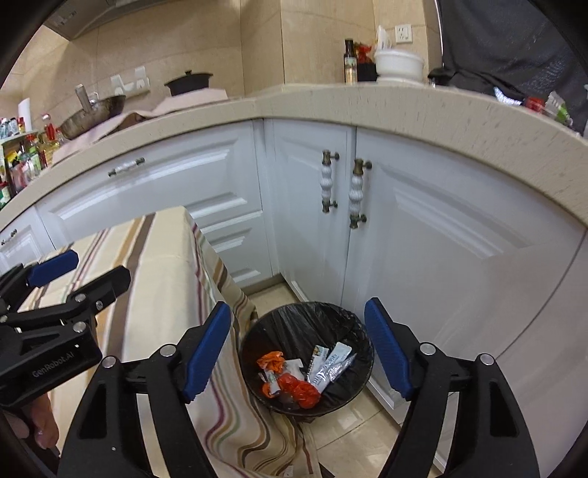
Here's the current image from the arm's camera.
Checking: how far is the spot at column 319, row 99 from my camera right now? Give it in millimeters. 306 millimeters
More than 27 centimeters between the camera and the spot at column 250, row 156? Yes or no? Yes
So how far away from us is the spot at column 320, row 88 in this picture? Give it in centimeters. 29.2 centimeters
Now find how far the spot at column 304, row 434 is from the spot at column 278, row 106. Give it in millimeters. 876 millimeters
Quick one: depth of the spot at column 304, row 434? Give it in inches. 19.6 inches
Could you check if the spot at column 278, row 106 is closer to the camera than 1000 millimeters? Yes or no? Yes
